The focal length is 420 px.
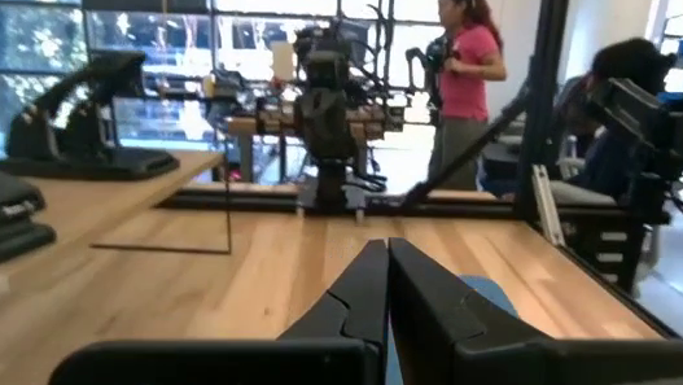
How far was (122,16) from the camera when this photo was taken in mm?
3832

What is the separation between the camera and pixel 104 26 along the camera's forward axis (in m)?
3.850

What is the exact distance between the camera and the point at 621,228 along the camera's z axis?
0.799 metres

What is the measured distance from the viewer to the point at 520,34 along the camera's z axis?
3715 millimetres

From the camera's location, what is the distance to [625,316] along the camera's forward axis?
48.5cm

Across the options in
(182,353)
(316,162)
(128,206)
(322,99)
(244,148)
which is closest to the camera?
(182,353)

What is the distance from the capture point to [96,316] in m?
0.448

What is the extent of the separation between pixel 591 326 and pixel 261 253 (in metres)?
0.430

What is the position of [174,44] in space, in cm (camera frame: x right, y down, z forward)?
(-155.3, -137.4, 387.4)

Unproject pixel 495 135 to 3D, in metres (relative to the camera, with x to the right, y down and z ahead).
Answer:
(0.281, -0.104, 0.759)

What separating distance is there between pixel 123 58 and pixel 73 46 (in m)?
4.303

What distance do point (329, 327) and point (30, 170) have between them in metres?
0.450

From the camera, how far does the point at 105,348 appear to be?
1.42 inches

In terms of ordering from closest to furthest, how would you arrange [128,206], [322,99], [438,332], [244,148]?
[438,332], [128,206], [322,99], [244,148]

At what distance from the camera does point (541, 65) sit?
0.715m

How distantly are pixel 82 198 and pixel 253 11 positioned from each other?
3.904 metres

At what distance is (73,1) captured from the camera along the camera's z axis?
3800mm

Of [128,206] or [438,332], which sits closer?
[438,332]

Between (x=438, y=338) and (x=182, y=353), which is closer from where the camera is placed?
(x=182, y=353)

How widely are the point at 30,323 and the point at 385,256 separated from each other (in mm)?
486

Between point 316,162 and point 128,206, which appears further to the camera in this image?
point 316,162

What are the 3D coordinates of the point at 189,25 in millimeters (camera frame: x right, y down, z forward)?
(-1400, -1545, 3843)

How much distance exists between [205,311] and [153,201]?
0.151 metres
